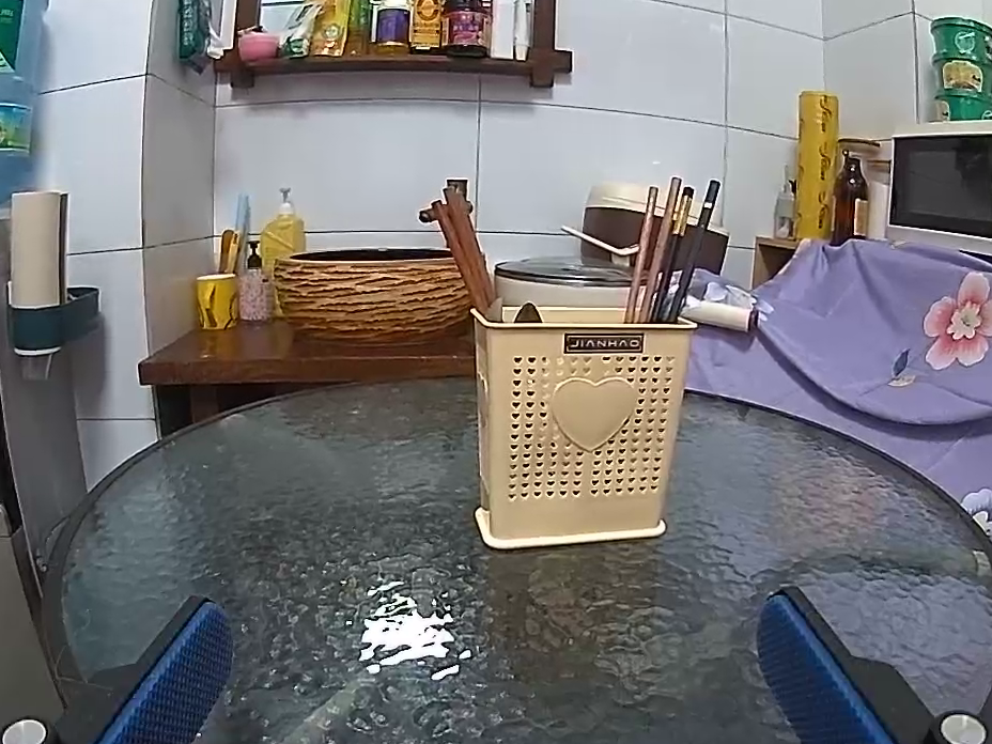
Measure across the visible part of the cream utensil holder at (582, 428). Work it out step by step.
Actual span ≈ 13.7 cm
Opposite edges: (479, 428), (677, 425)
Span in the image = √((677 − 479)² + (428 − 425)²) = 198 px
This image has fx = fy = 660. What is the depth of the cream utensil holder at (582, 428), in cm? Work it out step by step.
Depth = focal length × actual span ÷ span in the image = 660 × 13.7 ÷ 198 = 45.7 cm
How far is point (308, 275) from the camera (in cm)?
101.8
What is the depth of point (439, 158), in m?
1.370
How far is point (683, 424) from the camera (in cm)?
71.6
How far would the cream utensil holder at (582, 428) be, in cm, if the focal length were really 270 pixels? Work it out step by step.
Depth = focal length × actual span ÷ span in the image = 270 × 13.7 ÷ 198 = 18.7 cm
